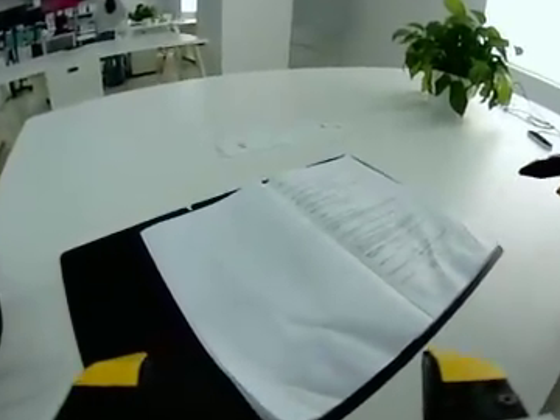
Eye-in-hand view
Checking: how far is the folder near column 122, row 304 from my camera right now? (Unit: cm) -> Close to 29.2 cm.
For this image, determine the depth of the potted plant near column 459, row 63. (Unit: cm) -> It's about 76.1 cm away.
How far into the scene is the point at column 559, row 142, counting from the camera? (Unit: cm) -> 85.5 cm from the camera.
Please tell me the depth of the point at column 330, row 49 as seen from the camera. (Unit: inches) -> Approximately 123.8 in.
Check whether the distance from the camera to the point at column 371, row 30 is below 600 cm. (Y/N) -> Y
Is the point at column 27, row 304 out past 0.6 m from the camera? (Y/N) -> N
